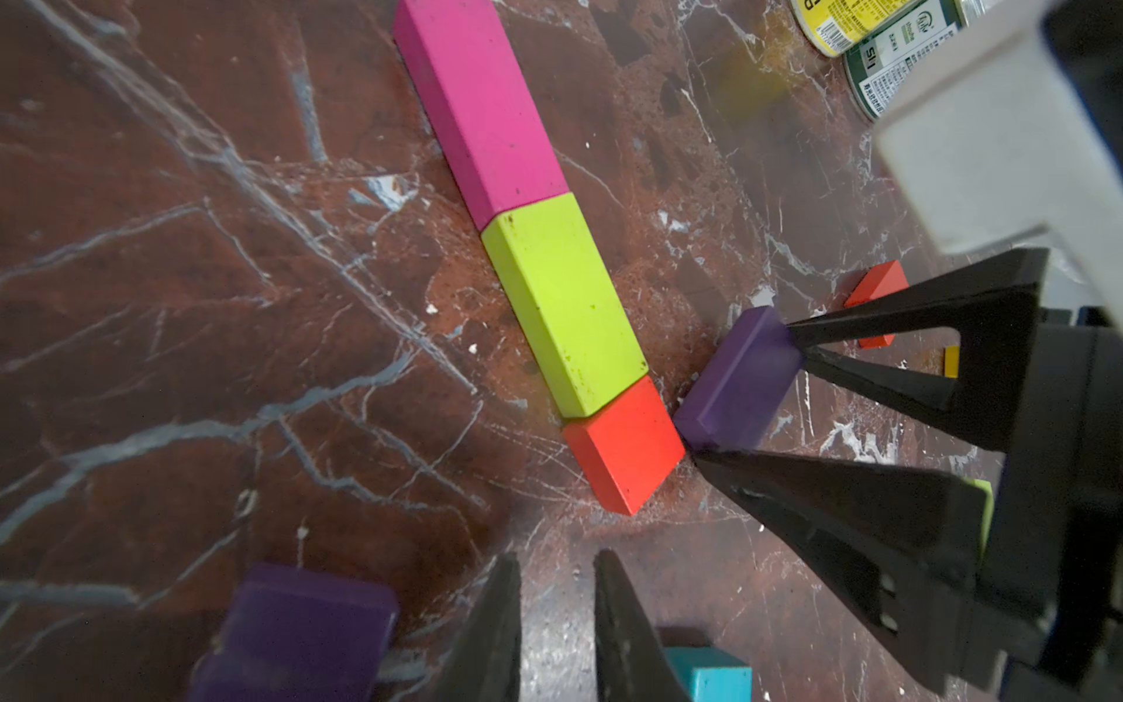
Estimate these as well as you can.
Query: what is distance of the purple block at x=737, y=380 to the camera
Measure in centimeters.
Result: Estimated at 14.6 cm.
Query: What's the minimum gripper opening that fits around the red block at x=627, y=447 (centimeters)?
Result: 3.3 cm or so.
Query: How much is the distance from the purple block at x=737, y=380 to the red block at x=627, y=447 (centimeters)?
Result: approx 5.6 cm
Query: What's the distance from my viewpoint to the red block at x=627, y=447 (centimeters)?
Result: Roughly 12.0 cm.
